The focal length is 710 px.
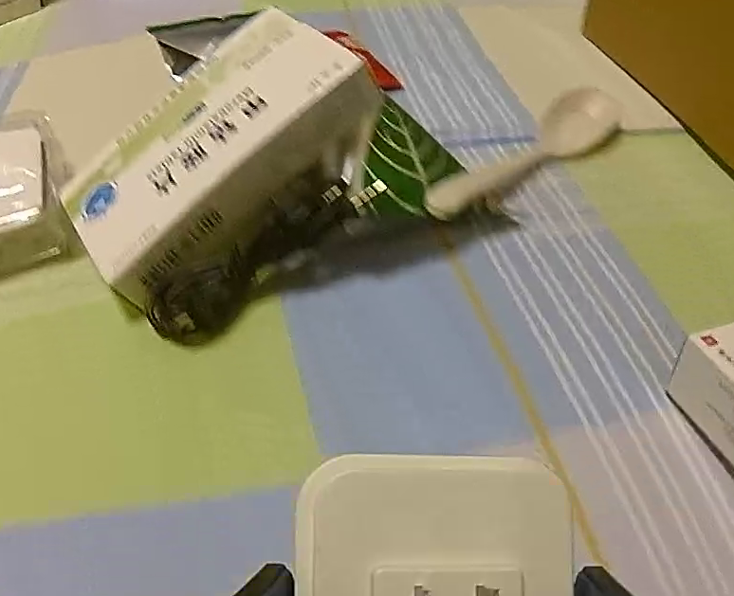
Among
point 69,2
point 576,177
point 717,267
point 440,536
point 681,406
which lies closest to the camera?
point 440,536

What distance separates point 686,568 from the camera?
184 millimetres

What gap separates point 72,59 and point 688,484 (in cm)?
42.6

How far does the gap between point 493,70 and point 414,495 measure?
32.6cm

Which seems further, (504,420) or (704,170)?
(704,170)

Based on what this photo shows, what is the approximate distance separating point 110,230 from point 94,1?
337 millimetres

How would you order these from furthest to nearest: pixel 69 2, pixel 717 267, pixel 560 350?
pixel 69 2 → pixel 717 267 → pixel 560 350

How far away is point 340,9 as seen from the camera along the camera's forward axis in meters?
0.462

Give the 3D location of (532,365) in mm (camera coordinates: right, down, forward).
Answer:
(58, 23, 242)

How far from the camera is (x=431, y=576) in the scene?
0.125 m

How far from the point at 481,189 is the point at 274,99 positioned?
9.3 centimetres

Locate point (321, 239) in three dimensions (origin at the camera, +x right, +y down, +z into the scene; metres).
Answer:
(-0.017, -0.022, 0.260)

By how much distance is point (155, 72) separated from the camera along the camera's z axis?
398 mm

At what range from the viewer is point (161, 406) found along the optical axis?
22.8cm

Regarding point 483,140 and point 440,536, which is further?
point 483,140

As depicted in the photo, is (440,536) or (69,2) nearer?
(440,536)

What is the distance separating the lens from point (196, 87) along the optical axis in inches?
10.82

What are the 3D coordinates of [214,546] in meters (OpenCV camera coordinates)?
(-0.045, 0.070, 0.192)

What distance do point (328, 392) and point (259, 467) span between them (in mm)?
36

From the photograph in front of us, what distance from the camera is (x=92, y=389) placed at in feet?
0.764

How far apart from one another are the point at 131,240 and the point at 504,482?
0.548 feet

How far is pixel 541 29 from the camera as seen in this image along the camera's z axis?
454 mm

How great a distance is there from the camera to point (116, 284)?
0.242m
